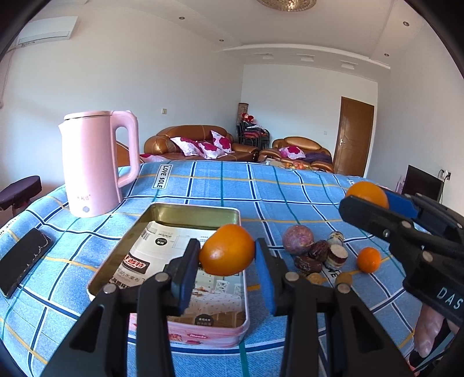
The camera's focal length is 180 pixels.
I need the 3D location of the pink kettle in the camera's coordinate frame (x right, y down, z forward). What is it in millimetres?
Answer: (-262, -64, 270)
What is the position of the small tangerine expressed in the camera frame? Axes: x right, y down, z forward. Answer in millimetres.
Answer: (223, 97, 199)
